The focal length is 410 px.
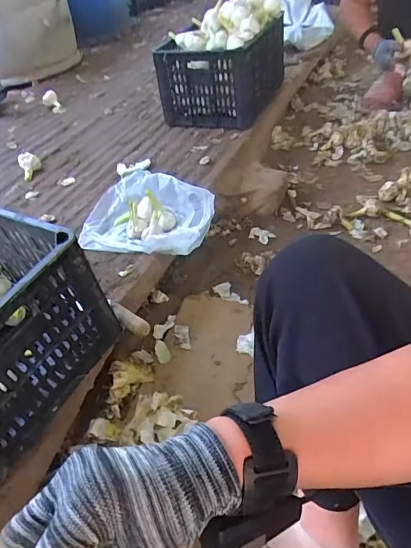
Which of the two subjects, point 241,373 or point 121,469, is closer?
point 121,469

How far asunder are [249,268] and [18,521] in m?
0.79

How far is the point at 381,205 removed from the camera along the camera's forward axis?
3.347 feet

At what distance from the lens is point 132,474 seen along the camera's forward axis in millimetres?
208

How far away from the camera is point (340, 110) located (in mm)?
1372

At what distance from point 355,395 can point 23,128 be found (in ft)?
5.18

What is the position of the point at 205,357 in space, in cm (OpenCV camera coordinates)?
(-0.1, 16.5, 79.4)

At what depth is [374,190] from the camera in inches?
42.53

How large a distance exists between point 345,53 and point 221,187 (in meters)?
0.92

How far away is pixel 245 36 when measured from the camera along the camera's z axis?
1149 millimetres

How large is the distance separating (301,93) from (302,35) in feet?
0.77

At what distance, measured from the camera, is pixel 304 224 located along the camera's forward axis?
105.3 centimetres

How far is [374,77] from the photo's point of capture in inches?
58.34

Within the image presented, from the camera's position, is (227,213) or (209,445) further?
(227,213)

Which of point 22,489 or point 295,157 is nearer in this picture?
point 22,489

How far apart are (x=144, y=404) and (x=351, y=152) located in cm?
94.0

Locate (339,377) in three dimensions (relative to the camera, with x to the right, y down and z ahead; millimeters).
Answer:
(99, 77, 300)

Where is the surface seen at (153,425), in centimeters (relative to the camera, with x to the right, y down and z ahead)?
(-8.6, 25.2, 66.7)

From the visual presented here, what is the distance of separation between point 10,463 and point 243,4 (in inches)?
54.29

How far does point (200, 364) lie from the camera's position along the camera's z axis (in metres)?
0.78

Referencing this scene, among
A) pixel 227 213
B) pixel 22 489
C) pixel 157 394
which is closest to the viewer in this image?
pixel 22 489

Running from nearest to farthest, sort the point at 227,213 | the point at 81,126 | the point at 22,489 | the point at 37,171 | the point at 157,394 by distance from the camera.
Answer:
the point at 22,489 < the point at 157,394 < the point at 227,213 < the point at 37,171 < the point at 81,126

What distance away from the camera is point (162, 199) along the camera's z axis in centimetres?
96.1
